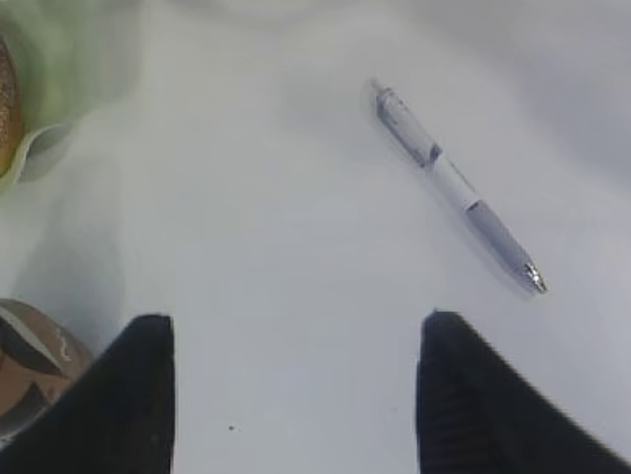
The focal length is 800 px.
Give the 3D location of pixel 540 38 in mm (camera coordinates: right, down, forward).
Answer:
(133, -118, 471)

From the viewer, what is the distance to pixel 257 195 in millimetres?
441

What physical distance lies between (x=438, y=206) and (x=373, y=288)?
58mm

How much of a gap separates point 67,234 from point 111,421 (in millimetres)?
367

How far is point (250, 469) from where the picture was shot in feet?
1.300

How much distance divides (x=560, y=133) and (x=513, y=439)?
1.278ft

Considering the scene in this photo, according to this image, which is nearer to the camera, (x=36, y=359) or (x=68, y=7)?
(x=36, y=359)

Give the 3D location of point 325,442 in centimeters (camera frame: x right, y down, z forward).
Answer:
(0.4, 9.8, 40.0)

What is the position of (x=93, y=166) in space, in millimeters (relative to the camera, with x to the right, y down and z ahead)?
(-127, -40, 449)

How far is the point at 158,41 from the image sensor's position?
47.5 cm

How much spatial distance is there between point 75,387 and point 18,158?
1.130ft

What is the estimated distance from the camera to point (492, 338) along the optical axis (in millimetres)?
414

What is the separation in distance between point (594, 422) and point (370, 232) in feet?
0.461

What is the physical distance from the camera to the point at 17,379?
1.033 ft

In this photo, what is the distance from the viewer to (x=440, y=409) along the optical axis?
0.108 m

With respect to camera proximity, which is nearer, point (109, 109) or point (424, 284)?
point (424, 284)

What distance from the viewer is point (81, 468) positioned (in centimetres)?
7.9

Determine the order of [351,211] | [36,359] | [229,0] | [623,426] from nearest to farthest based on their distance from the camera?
[36,359] → [623,426] → [351,211] → [229,0]

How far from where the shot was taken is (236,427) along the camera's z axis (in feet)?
1.320

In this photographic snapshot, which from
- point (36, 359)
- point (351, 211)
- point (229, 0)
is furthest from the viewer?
point (229, 0)

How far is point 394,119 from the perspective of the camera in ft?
1.456

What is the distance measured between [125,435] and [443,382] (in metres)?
0.041

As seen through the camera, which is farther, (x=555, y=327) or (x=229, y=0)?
(x=229, y=0)
